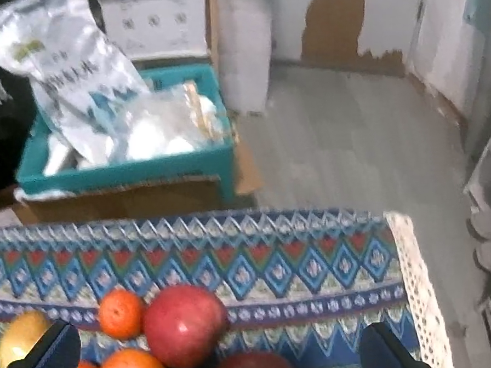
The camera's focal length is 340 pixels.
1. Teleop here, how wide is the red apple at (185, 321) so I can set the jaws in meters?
0.061
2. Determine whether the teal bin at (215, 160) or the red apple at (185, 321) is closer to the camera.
red apple
